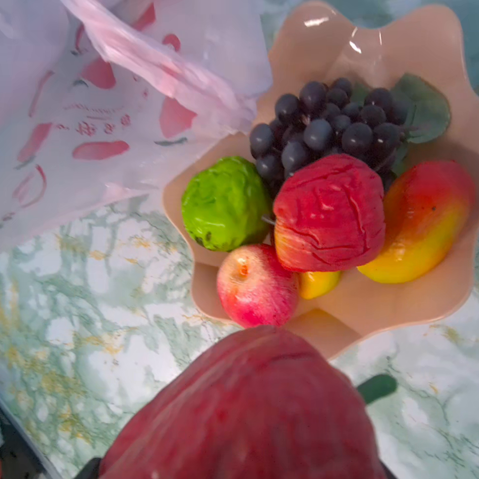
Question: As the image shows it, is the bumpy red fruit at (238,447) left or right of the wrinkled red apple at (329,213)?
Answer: left

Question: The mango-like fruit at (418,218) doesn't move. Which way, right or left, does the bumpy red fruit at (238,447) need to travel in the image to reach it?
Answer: right

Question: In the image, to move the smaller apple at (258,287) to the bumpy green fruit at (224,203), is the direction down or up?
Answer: up

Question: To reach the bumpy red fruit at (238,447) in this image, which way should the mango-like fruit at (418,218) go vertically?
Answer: down

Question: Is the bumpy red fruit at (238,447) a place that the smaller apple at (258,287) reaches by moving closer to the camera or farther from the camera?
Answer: closer

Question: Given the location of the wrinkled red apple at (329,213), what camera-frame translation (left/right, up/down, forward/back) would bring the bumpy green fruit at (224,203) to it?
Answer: 5.8 centimetres right / 1.9 centimetres down / 5.8 centimetres back

